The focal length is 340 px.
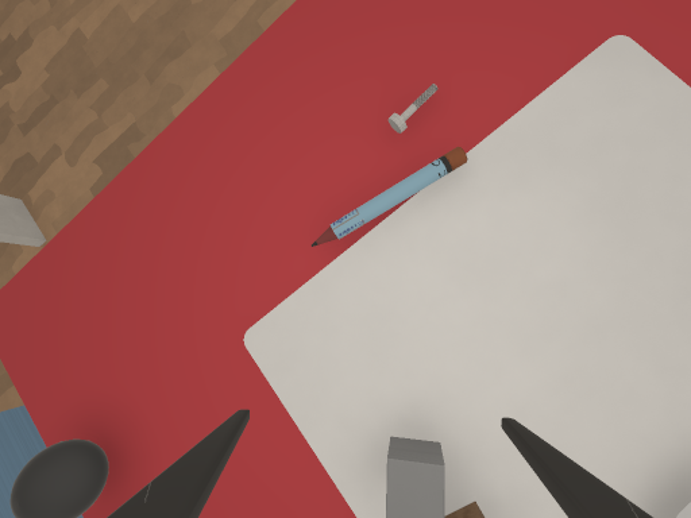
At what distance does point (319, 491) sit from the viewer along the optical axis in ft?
0.805

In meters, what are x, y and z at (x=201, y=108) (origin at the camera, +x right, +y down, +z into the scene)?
(-0.129, -0.135, 0.301)

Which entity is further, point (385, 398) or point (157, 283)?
point (157, 283)

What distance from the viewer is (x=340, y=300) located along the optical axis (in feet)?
0.842

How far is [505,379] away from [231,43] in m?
1.281

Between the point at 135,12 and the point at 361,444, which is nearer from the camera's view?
the point at 361,444

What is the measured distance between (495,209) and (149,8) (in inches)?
59.47

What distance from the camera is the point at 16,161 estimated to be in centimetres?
123.6

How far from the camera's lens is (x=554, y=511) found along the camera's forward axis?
21.5 cm

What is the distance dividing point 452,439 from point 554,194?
0.184 metres

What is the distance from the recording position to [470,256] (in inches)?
9.51

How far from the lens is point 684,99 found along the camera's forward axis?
0.741 feet

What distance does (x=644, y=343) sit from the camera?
0.706ft

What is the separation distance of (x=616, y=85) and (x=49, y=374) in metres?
0.512

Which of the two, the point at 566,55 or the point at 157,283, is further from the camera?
the point at 157,283

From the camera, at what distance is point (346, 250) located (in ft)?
0.856

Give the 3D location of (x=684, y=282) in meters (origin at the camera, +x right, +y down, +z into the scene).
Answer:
(0.217, 0.015, 0.214)
